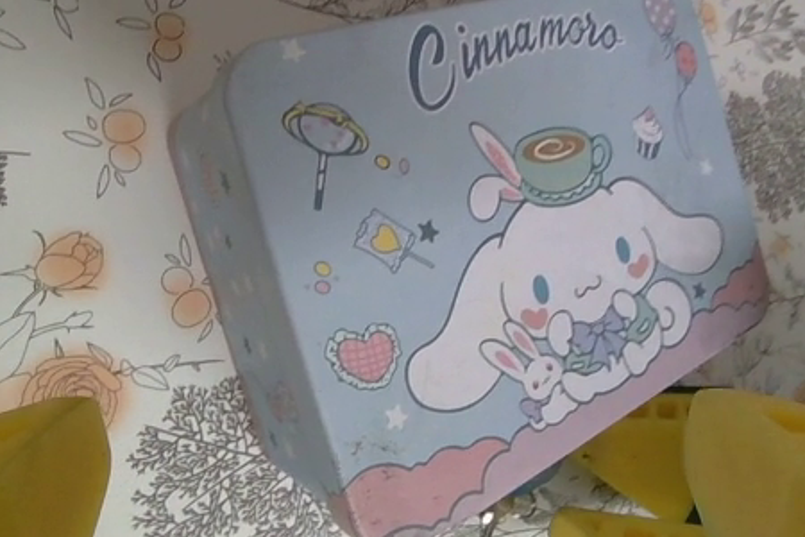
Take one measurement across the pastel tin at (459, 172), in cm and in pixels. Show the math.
Actual span ~ 12.7 cm
Edges: (412, 13), (546, 466)
Apparent span = sqrt((546 - 412)**2 + (466 - 13)**2) = 472 px
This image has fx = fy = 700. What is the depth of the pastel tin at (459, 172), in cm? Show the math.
Distance = focal length * actual span / apparent span = 700 * 12.7 / 472 = 18.8 cm
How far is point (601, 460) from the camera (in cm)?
27.5
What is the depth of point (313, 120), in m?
0.17
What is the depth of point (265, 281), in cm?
17.0
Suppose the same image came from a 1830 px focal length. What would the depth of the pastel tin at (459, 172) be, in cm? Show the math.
Distance = focal length * actual span / apparent span = 1830 * 12.7 / 472 = 49.2 cm
